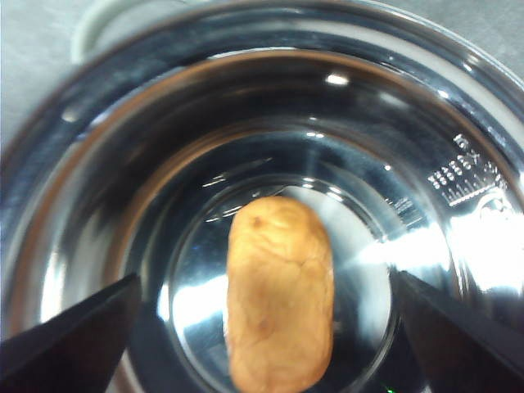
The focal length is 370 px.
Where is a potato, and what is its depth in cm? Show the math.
Position in the image: (279, 323)
Edge pixels: (228, 293), (332, 296)
Span in pixels = √((332 − 228)² + (296 − 293)²) = 104 px
Physical span ≈ 4.6 cm
Depth = focal length × physical span ÷ span in pixels = 370 × 4.6 ÷ 104 = 16.4 cm
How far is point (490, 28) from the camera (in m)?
0.28
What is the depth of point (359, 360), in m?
0.20
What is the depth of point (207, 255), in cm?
22.4
